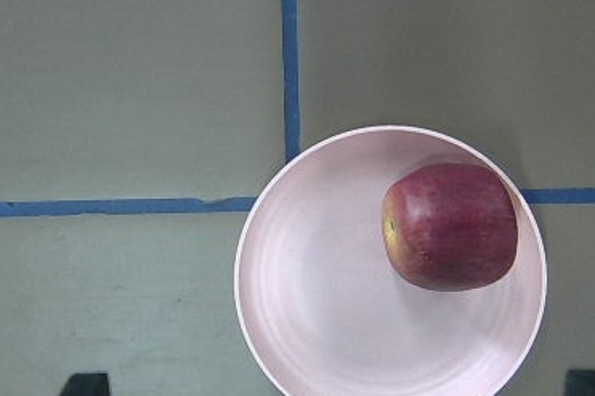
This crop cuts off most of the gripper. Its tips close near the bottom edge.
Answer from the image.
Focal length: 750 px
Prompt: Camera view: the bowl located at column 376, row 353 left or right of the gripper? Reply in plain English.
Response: To center on the bowl located at column 376, row 353, the arm must translate right.

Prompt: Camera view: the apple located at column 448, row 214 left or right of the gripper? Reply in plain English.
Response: To center on the apple located at column 448, row 214, the arm must translate right.

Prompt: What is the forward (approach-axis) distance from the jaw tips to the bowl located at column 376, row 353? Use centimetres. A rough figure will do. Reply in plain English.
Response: Looking down the gripper's axis, the fingertips are behind the bowl located at column 376, row 353 by 32 cm.

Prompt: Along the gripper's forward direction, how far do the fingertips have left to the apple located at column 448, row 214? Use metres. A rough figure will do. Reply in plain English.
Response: Looking down the gripper's axis, the fingertips are behind the apple located at column 448, row 214 by 0.26 m.

